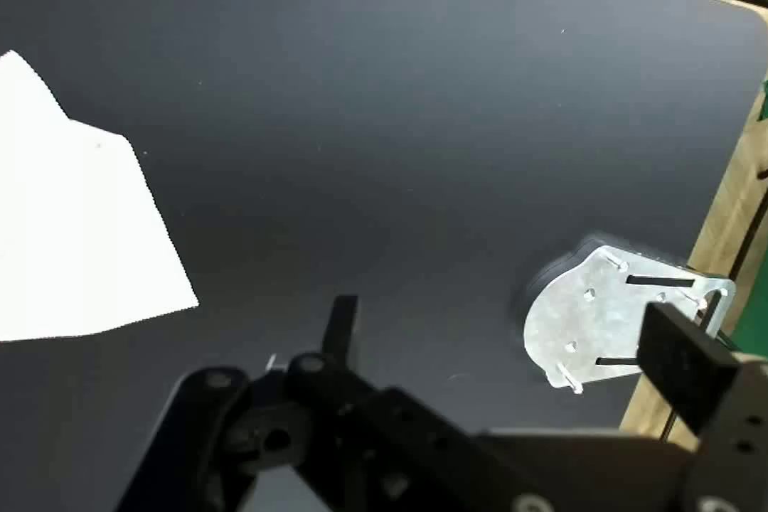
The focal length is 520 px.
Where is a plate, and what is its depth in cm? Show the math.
Pixel: (579, 313)
Edges: (523, 345), (687, 270)
Size in pixels = √((687 − 523)² + (345 − 270)²) = 180 px
Physical size ≈ 21.2 cm
Depth = focal length × physical size / size in pixels = 520 × 21.2 / 180 = 61.2 cm
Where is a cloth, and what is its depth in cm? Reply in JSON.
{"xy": [39, 227], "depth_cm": 43.7}
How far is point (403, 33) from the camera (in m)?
0.451
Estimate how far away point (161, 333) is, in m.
0.506
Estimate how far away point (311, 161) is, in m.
0.475
